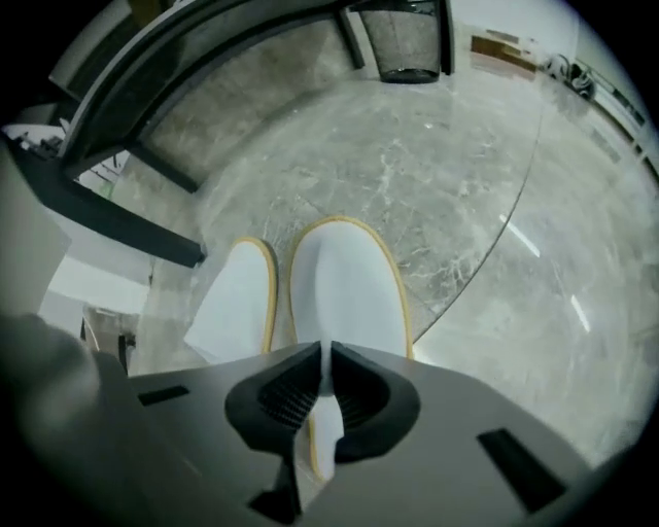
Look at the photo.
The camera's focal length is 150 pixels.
camera depth of the surface at (200, 221) (m) = 0.34
the surface at (446, 251) distance from viewpoint (m) = 0.13
the surface at (390, 265)-the surface at (387, 128) closer to camera = surface at (390, 265)
